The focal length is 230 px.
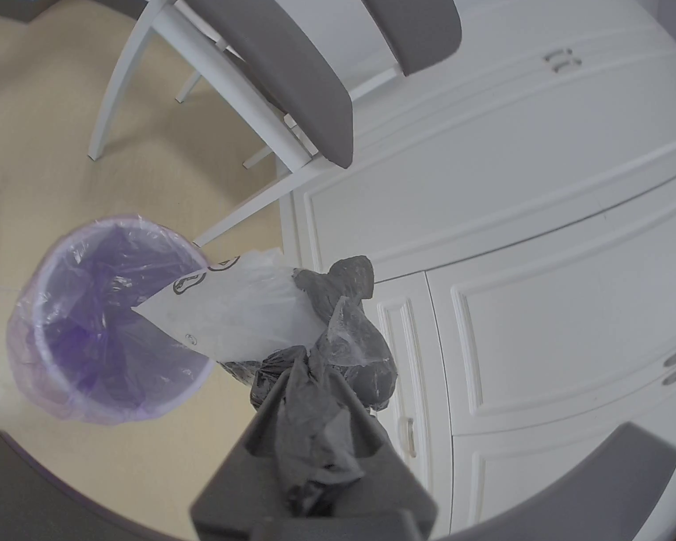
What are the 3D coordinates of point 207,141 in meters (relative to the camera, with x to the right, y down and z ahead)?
(-0.413, -0.412, 0.595)

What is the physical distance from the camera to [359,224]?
2.106 ft

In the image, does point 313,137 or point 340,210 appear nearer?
point 313,137

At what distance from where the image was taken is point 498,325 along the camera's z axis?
1.453 ft

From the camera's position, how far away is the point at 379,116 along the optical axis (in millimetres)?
627

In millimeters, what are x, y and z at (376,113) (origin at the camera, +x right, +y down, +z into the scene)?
(134, -495, 635)

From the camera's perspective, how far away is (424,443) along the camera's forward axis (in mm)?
478

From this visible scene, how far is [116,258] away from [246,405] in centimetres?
48.3

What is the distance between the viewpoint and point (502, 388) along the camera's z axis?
0.42m

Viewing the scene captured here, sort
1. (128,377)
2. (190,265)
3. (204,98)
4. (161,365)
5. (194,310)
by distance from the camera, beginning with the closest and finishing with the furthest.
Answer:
1. (194,310)
2. (128,377)
3. (161,365)
4. (190,265)
5. (204,98)

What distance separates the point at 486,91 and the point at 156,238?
31.65 inches

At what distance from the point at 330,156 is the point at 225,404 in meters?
0.58

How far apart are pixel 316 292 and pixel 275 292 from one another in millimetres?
23

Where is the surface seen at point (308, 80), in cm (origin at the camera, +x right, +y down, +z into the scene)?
(-3.5, -27.7, 26.8)

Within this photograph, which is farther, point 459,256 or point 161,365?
point 459,256

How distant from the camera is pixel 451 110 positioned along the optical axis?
0.51m

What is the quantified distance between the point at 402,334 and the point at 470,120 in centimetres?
57.2

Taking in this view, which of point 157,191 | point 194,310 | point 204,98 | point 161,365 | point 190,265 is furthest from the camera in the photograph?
point 204,98

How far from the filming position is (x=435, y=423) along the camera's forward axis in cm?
47.5

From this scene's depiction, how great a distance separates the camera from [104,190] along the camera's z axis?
317mm

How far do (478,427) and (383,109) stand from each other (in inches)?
35.13

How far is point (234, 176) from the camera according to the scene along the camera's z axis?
67.1cm

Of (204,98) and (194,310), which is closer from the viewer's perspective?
(194,310)
